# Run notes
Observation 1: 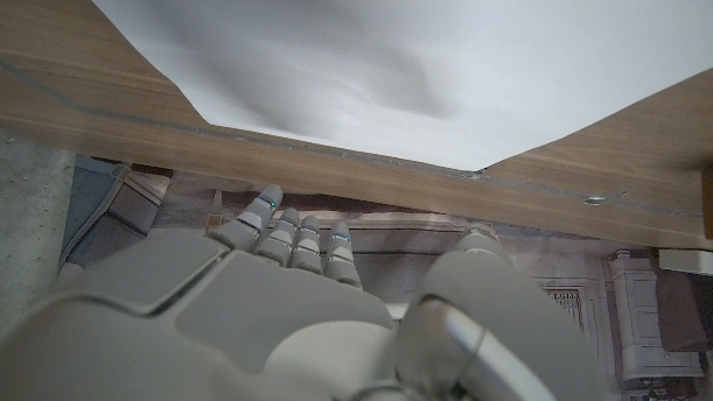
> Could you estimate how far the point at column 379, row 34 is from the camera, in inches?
Around 4.9 inches.
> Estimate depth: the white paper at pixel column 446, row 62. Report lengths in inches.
Around 5.3 inches.
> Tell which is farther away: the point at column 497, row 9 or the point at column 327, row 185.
The point at column 327, row 185.
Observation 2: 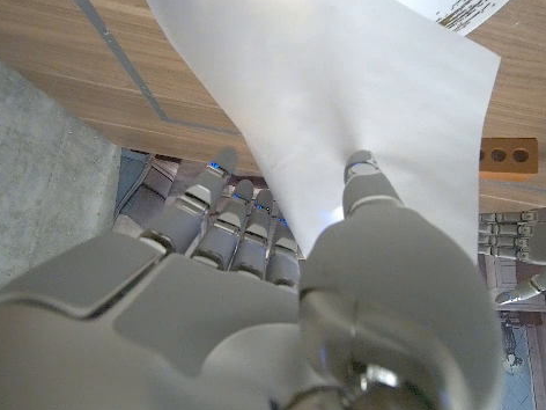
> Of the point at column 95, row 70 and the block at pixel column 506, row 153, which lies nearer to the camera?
The block at pixel column 506, row 153.
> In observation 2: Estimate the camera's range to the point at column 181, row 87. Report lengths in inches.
Around 17.0 inches.
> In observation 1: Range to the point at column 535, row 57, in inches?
Around 5.0 inches.
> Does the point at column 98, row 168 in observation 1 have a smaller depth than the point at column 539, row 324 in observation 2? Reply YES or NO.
YES.
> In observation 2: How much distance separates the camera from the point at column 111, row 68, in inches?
Around 16.5 inches.
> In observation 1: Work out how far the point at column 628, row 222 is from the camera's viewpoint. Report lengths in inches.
Around 16.4 inches.
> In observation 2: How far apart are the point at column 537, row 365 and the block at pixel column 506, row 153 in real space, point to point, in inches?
Around 30.3 inches.
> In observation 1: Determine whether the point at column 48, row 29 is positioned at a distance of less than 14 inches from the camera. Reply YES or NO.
YES.
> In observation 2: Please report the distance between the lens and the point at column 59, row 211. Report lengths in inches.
Around 24.7 inches.
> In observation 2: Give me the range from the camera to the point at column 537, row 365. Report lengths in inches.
Around 28.0 inches.
